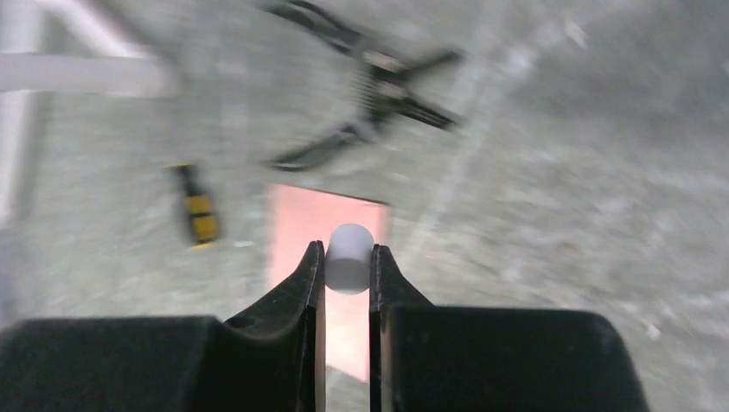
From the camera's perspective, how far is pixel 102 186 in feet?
1.463

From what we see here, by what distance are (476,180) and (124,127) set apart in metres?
0.372

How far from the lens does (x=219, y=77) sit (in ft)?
1.086

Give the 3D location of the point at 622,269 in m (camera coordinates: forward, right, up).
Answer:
(0.228, 0.160, -0.040)

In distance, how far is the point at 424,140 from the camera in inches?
10.40

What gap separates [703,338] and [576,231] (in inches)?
3.67

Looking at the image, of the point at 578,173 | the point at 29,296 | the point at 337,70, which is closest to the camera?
the point at 578,173

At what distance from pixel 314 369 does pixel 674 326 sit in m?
0.251

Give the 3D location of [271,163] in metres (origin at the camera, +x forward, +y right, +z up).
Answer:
(0.327, -0.081, 0.037)

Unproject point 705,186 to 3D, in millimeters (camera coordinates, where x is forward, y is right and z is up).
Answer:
(201, 188, 10)

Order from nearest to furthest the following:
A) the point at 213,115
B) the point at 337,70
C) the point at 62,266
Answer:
the point at 337,70, the point at 213,115, the point at 62,266

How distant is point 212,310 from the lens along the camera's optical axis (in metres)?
0.410

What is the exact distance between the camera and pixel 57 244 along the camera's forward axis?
0.524 m

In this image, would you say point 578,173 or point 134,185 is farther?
point 134,185

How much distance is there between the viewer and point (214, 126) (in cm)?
34.6

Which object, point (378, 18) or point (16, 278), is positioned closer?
point (378, 18)

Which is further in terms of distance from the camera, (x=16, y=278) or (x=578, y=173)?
(x=16, y=278)

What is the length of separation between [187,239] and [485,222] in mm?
308

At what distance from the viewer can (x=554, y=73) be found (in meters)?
0.220

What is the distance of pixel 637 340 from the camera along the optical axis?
0.766ft

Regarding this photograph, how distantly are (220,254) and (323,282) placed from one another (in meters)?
0.315

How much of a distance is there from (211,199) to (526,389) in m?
0.379

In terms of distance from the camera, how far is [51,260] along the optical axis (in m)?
0.542
